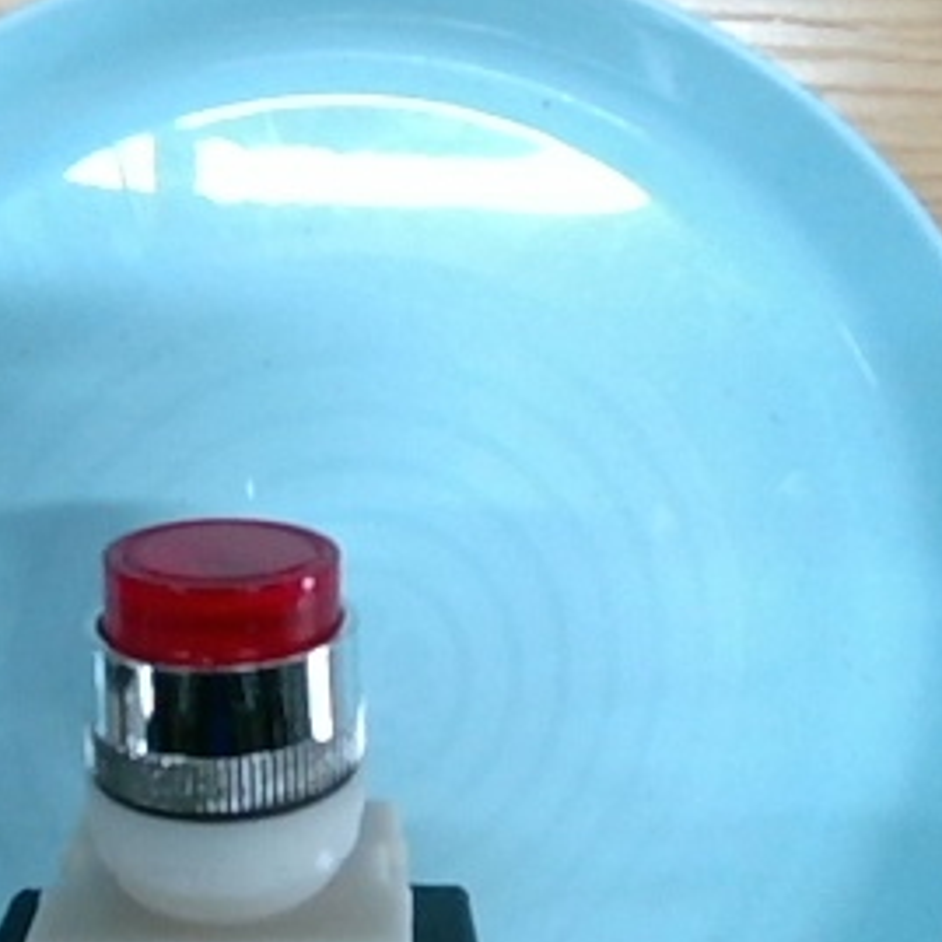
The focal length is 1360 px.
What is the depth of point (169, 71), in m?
0.164
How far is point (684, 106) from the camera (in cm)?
17.6
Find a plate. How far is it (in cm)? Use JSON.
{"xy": [421, 246], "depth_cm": 17.8}
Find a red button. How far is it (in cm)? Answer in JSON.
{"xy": [201, 593], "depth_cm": 12.7}
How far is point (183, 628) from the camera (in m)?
0.127
